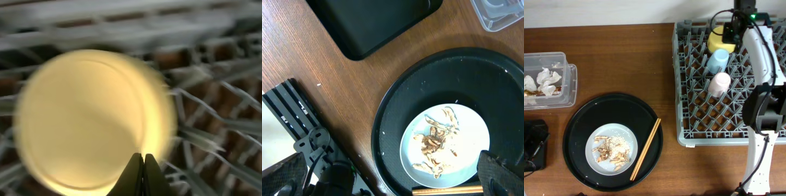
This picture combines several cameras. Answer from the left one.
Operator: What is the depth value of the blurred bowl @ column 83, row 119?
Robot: 13cm
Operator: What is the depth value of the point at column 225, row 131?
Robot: 21cm
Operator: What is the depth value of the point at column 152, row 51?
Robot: 21cm
